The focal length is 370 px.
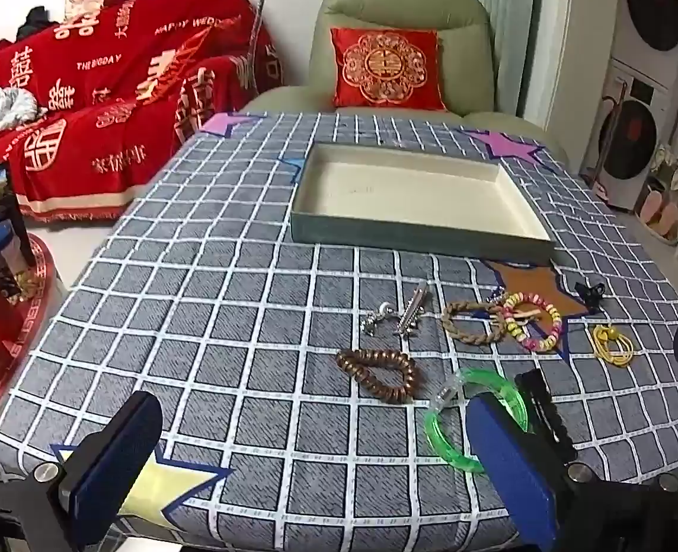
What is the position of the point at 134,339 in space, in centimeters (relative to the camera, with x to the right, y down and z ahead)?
(-16.7, 5.1, 26.2)

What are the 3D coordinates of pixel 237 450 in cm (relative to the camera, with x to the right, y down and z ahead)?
(-6.3, 10.9, 20.5)

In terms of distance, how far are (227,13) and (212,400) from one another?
70.33 inches

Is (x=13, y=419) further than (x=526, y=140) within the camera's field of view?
No

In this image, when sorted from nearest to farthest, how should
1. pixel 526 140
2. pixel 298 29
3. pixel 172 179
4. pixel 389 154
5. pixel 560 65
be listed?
pixel 172 179 → pixel 389 154 → pixel 526 140 → pixel 560 65 → pixel 298 29

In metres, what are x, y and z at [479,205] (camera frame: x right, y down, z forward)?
(0.189, -0.094, 0.458)

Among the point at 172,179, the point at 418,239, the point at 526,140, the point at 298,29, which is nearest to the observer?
the point at 418,239

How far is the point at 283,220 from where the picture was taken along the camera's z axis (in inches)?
15.77

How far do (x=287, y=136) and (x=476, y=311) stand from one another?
463 mm

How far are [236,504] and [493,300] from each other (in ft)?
0.893

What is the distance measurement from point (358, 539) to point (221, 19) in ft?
6.156

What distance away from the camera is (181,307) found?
0.294 metres

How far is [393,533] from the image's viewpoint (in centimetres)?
17.2

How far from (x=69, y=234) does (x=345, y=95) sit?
128.7 cm

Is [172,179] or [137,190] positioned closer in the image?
[172,179]

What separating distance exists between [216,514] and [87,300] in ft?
0.776

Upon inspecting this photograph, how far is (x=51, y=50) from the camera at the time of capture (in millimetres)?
1249

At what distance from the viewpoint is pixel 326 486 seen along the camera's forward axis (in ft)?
0.632

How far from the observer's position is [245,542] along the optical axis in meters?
0.168

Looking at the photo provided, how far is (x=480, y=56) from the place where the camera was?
125.3 cm

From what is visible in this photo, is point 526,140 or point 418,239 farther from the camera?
point 526,140

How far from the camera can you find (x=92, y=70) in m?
1.354

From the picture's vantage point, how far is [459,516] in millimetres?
178
